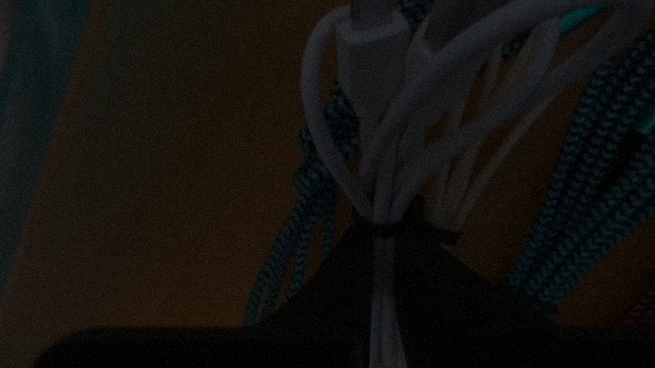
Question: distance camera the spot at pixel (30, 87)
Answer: Approx. 5.8 inches

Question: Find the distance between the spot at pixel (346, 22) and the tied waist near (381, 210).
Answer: Approx. 1.7 inches

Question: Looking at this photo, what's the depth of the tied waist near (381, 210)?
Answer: Approx. 3.8 inches

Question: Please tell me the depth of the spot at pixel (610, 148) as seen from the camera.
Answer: Approx. 4.1 inches

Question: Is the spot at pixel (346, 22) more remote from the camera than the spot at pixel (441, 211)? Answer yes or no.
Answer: No

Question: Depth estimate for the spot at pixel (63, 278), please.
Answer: Approx. 6.6 inches

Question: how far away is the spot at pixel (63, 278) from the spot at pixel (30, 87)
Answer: Approx. 2.9 inches

